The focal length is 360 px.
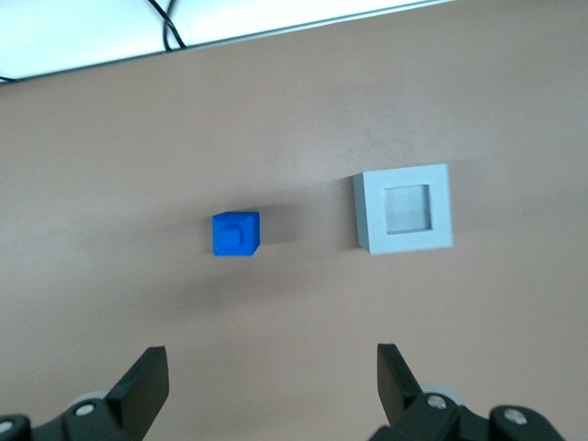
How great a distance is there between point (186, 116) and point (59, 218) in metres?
0.221

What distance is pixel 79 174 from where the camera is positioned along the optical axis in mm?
470

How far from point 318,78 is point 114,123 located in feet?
0.902

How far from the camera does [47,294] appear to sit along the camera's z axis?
18.90 inches

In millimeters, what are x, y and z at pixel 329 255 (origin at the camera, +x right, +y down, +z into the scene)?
(41, 46, 470)

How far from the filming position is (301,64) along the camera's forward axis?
1.496ft

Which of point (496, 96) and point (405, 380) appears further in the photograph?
point (496, 96)

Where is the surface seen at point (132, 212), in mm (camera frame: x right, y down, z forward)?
(-221, -11, 472)

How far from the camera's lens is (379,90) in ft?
1.497

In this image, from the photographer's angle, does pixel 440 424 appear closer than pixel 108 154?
Yes

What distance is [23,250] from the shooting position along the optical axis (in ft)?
1.565

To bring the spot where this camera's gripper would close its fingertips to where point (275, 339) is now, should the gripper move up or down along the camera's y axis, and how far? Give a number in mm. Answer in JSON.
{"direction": "down", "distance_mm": 107}

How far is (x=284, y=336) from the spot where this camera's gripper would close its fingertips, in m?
0.339

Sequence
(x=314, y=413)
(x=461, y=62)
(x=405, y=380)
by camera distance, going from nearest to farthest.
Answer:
1. (x=405, y=380)
2. (x=461, y=62)
3. (x=314, y=413)

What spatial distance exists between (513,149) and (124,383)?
19.80 inches

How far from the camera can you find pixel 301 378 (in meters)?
0.480

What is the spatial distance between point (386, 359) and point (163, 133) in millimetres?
433

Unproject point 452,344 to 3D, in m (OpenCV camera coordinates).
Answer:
(0.208, 0.166, 0.473)

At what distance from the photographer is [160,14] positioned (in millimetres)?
455

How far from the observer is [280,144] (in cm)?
46.3

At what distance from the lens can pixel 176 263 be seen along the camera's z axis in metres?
0.475

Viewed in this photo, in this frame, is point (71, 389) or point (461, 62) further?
point (71, 389)

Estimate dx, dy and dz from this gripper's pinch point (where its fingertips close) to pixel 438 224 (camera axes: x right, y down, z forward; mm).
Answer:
(164, -49, 232)

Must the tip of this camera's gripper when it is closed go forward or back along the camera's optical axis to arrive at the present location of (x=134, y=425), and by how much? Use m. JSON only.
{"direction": "back", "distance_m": 0.044}

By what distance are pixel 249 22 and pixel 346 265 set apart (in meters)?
0.341

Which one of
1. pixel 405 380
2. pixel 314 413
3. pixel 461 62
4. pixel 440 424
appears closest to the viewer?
pixel 440 424

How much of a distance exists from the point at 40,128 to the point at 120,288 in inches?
9.37
